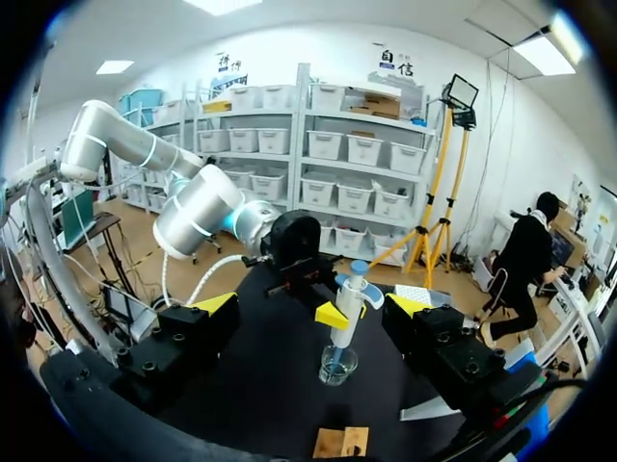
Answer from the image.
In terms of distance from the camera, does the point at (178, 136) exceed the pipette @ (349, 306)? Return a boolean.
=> true
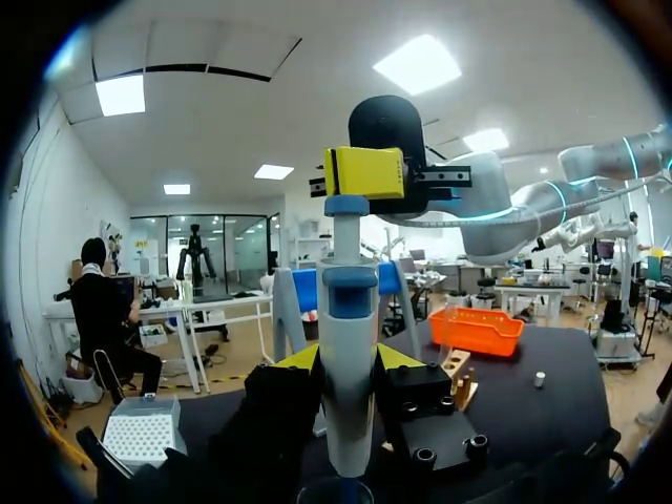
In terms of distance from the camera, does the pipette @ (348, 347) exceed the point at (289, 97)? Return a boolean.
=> false
